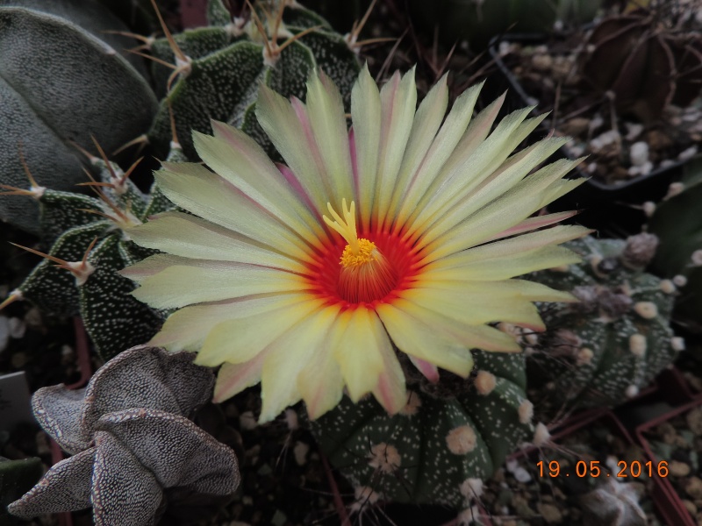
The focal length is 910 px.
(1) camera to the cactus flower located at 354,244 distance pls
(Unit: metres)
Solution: 0.150 m
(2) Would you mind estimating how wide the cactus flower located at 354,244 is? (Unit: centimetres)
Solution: 7.4 cm
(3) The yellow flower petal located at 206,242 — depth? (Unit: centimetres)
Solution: 14.5 cm
